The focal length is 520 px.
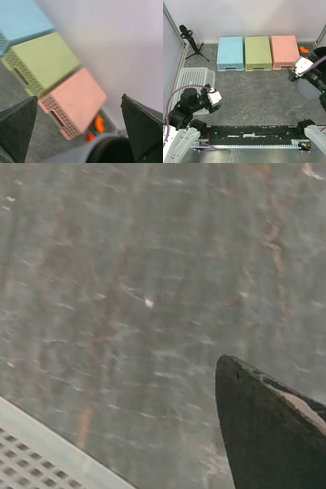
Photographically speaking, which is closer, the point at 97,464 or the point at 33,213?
the point at 97,464

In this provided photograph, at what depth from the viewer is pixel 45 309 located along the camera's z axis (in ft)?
1.145

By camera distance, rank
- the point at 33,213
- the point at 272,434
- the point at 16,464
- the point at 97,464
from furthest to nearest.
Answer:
the point at 33,213, the point at 97,464, the point at 16,464, the point at 272,434

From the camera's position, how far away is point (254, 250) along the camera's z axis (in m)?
0.323

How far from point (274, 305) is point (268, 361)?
3.3cm

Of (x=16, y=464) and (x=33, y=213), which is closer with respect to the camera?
(x=16, y=464)

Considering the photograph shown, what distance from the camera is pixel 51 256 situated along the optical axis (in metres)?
0.352

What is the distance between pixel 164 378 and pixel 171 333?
0.028 metres

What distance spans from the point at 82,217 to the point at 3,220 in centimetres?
6.4

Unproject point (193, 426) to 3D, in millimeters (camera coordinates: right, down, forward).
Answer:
(17, 60, 321)

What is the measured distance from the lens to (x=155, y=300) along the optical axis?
0.333 meters

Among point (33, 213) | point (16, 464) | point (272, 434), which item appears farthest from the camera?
point (33, 213)

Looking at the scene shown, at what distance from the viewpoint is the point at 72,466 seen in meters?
0.327

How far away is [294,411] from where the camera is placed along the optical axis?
0.106 metres

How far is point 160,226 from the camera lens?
33.7 centimetres

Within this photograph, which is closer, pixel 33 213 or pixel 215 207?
pixel 215 207

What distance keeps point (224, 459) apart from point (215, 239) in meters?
0.133

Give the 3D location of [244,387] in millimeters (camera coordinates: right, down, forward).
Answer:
(19, 14, 129)

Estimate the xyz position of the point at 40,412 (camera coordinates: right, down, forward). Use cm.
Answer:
(-8.3, 5.9, 34.3)

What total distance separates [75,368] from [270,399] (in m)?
0.240

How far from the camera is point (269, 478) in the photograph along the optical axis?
0.375ft

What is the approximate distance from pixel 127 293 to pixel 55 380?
7.6 cm

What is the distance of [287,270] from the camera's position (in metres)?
0.318
